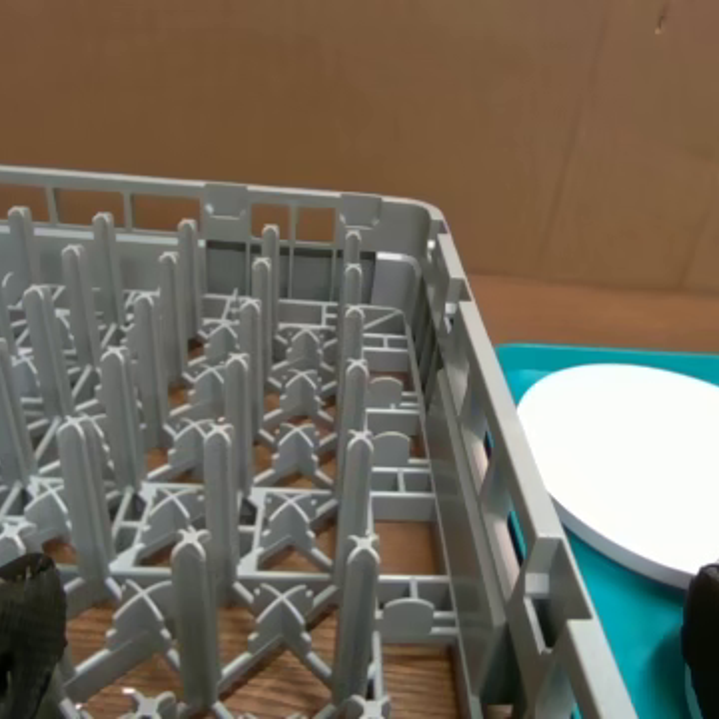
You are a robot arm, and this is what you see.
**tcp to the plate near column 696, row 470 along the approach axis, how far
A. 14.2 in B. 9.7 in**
B

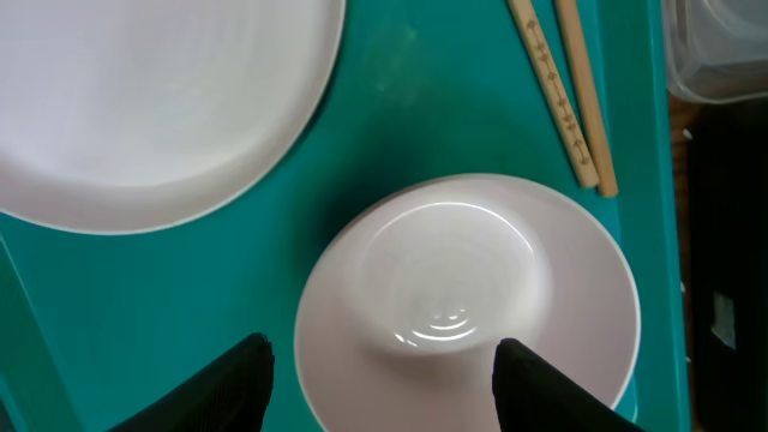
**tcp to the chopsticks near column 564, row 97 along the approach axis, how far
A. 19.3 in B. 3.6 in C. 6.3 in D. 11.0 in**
B

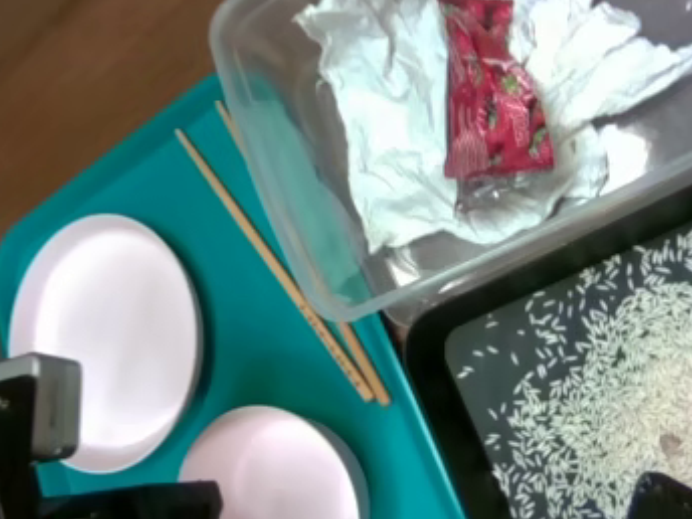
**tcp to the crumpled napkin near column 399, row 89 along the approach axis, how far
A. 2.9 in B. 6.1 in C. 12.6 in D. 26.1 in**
C

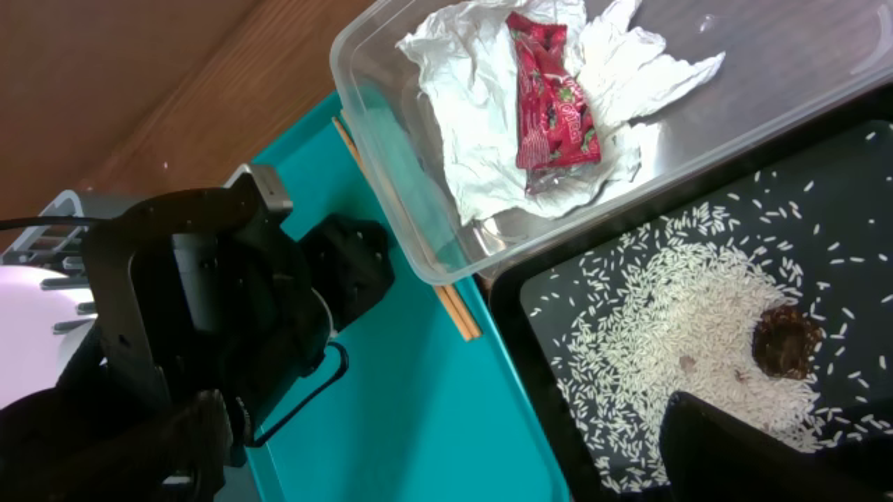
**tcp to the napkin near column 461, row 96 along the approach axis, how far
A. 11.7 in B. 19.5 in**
A

